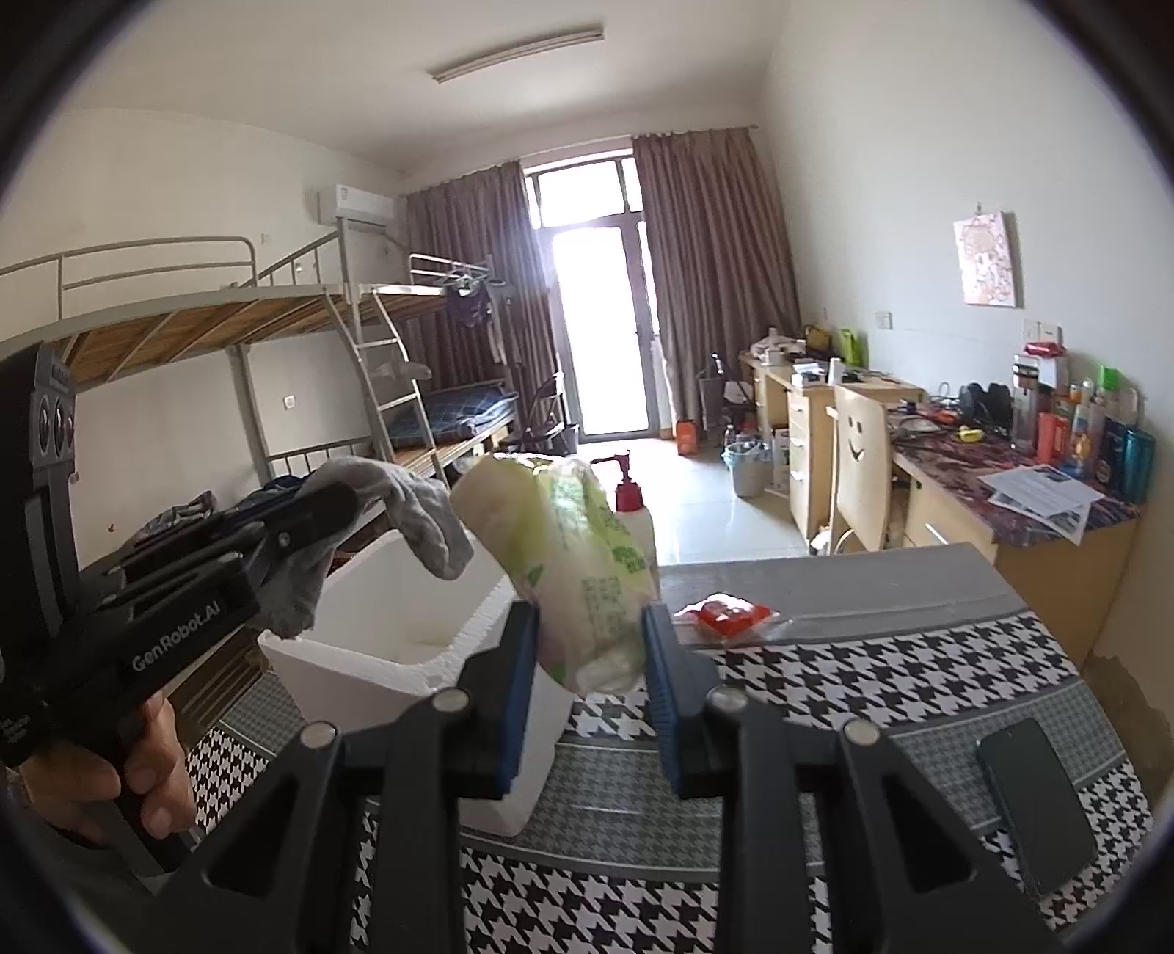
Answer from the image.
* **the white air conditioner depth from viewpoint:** 269.3 cm
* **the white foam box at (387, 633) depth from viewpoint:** 35.5 cm
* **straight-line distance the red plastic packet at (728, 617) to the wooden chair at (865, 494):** 87.6 cm
